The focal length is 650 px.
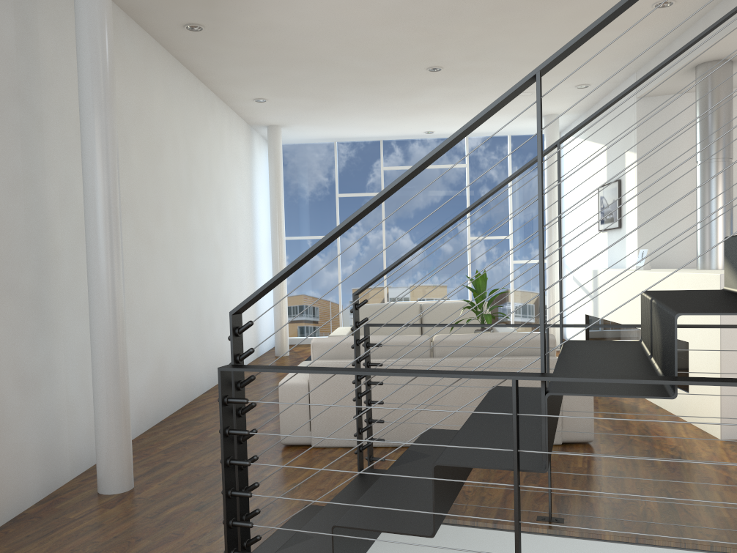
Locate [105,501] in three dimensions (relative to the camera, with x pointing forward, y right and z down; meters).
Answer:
(2.64, -1.08, 0.92)

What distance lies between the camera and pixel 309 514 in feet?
8.01

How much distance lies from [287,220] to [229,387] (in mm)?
6377

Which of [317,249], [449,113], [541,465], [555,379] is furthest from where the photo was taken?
[449,113]

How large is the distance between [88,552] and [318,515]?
0.82 metres

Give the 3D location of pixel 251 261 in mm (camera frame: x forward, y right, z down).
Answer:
(6626, -1191, -156)

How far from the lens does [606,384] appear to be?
55.9 inches

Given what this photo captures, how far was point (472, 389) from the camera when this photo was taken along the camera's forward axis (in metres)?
3.28

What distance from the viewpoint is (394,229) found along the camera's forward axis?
306 inches

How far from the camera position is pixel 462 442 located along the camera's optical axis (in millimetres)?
1588

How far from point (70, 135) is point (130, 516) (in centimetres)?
175

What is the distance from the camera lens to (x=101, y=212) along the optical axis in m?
2.70

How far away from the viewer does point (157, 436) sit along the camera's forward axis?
3666 millimetres

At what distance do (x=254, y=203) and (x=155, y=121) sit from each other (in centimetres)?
273

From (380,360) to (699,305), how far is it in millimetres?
2015

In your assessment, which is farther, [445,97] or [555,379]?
[445,97]

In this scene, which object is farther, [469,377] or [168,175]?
[168,175]

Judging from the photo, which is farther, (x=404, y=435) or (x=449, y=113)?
(x=449, y=113)

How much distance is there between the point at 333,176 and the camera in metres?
7.80

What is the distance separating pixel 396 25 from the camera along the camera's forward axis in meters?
4.04

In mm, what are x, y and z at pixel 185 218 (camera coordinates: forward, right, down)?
(4631, -1301, -411)

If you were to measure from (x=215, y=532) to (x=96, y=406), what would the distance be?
2.71ft

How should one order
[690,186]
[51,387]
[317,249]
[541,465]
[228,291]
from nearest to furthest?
[541,465], [317,249], [51,387], [690,186], [228,291]
